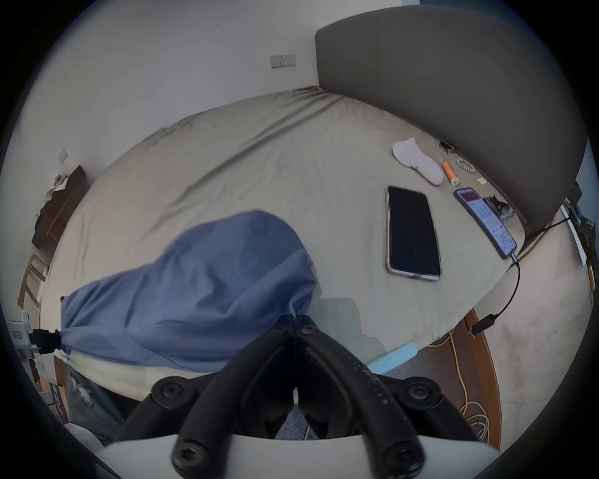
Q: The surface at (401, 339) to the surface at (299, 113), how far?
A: 697 mm.
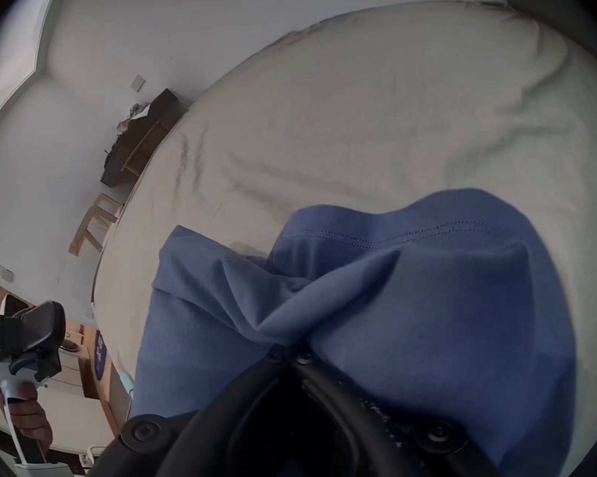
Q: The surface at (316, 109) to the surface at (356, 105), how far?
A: 50 mm.
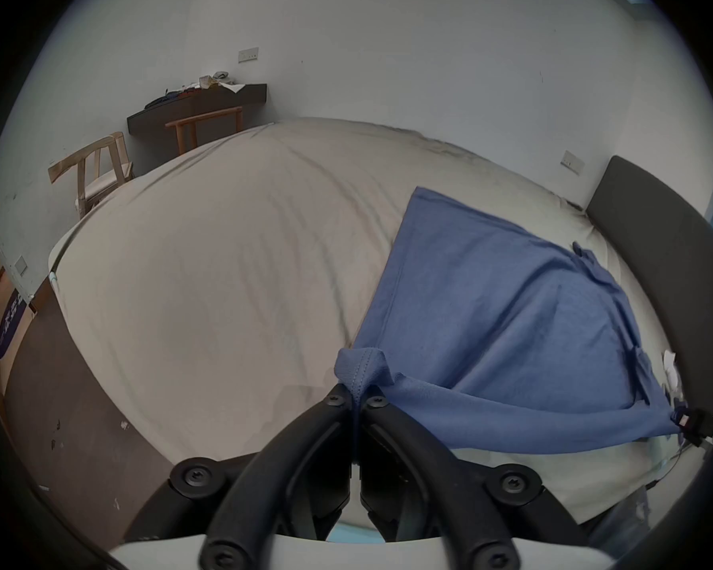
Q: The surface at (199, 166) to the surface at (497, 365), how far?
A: 748 mm.
